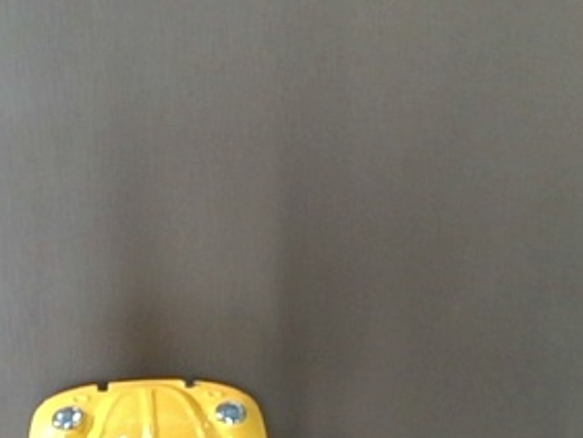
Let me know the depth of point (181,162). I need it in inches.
Close to 6.5 inches.
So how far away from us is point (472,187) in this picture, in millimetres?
Its depth is about 178 millimetres.
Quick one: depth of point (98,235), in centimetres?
I'd say 16.1 centimetres.
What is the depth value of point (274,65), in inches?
About 6.7 inches from the camera.
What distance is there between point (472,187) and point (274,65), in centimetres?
roughly 4.9 centimetres
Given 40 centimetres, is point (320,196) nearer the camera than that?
yes
